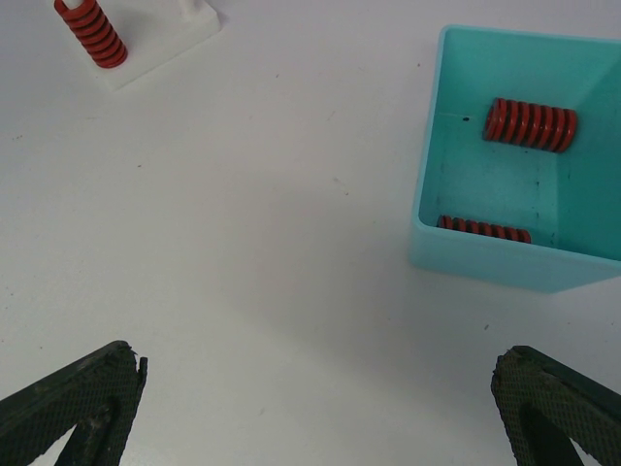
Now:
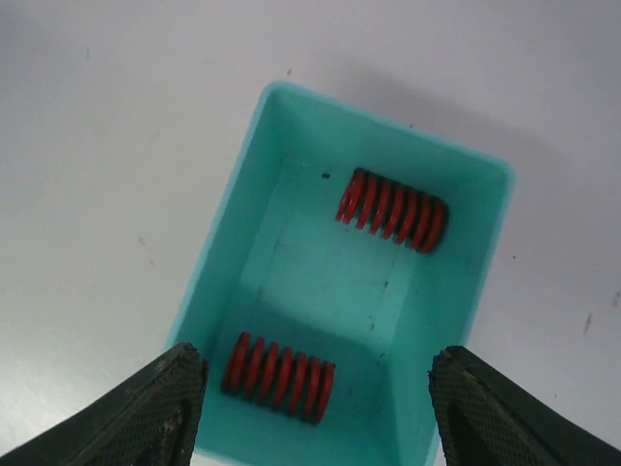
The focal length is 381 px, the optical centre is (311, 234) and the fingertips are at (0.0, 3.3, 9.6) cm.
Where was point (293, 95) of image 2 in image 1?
[461, 31]
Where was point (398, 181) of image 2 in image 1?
[526, 101]
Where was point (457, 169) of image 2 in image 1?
[581, 66]
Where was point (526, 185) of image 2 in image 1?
out of view
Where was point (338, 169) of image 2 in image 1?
[474, 111]
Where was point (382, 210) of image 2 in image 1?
[526, 119]
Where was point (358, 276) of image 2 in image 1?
[513, 180]
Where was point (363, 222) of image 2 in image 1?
[511, 135]
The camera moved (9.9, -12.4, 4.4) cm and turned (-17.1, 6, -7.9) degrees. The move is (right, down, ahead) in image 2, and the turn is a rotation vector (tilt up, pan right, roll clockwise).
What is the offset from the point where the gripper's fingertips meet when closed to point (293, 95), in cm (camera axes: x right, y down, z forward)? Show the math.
In image 1: (461, 31)
Lens distortion: small
Corrected for the turn = (461, 31) rotated by (17.1, -6, 7.9) degrees = (485, -107)
Disparity in y = -107 - 95 = -202 px
Pixels from centre = -107 - 234 = -341 px
Depth = (focal length * move down - pixels from centre * move ahead) / disparity = (381 * (-12.4) - (-341) * 4.4) / (-202) = (-4724.4 - (-1500.4)) / (-202) = -3224 / (-202) = 16.0 cm
Right of the camera = (x - centre x) * depth / focal length = (293 - 311) * 16.0 / 381 = -0.8 cm
Down from the camera = (y - centre y) * depth / focal length = (95 - 234) * 16.0 / 381 = -5.8 cm
From the fingertips = (right, down, depth) - fingertips = (-0.8, -5.8, 16.0) - (0.0, 3.3, 9.6) = (-0.8, -9.1, 6.4) cm
Between the fingers? no
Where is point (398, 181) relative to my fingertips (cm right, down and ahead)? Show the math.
In image 1: (526, 101)
Lens distortion: small
Corrected for the turn = (526, 101) rotated by (17.1, -6, 7.9) degrees = (529, 1)
Disparity in y = 1 - 181 = -180 px
Pixels from centre = 1 - 234 = -233 px
Depth = (focal length * move down - pixels from centre * move ahead) / disparity = (381 * (-12.4) - (-233) * 4.4) / (-180) = (-4724.4 - (-1025.2)) / (-180) = -3699.2 / (-180) = 20.6 cm
Right of the camera = (x - centre x) * depth / focal length = (398 - 311) * 20.6 / 381 = 4.7 cm
Down from the camera = (y - centre y) * depth / focal length = (181 - 234) * 20.6 / 381 = -2.9 cm
From the fingertips = (right, down, depth) - fingertips = (4.7, -2.9, 20.6) - (0.0, 3.3, 9.6) = (4.7, -6.2, 11.0) cm
Between the fingers? no
